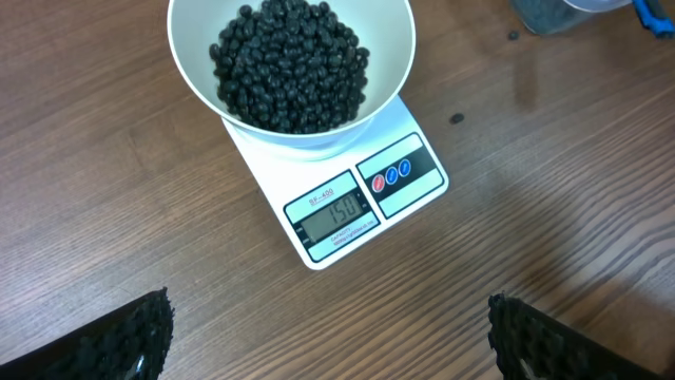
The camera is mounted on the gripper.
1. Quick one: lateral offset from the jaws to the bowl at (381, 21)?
Approximately 1.4 inches to the right.
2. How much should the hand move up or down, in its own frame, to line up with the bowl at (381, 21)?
In the gripper frame, the vertical correction needed to align with the bowl at (381, 21) is 2.9 inches up.
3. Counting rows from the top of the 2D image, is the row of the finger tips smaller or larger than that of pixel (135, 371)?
The row number is smaller for the finger tips.
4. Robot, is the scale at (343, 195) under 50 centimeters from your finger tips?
Yes
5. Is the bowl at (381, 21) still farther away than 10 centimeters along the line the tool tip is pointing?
Yes
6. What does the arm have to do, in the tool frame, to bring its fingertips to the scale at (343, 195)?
You'd move 0.2 inches to the right, 2.4 inches down and 7.6 inches forward.
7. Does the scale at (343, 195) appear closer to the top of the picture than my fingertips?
Yes.
